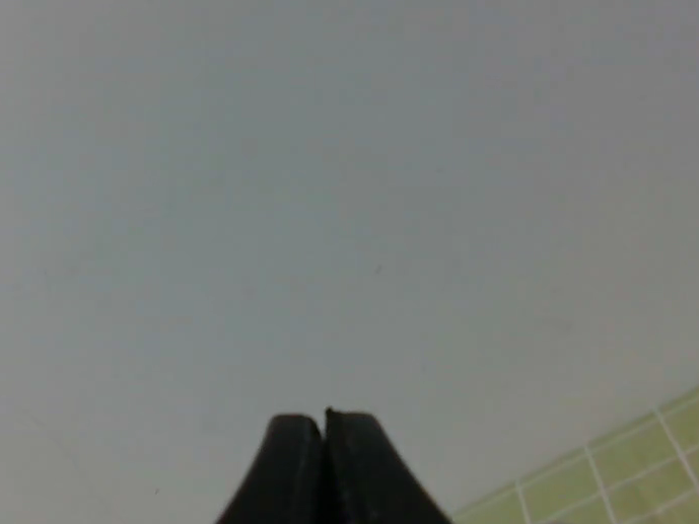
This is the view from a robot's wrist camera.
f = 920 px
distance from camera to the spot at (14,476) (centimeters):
63.1
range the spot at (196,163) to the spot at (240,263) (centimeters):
6.8
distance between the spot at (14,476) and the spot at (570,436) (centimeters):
37.6
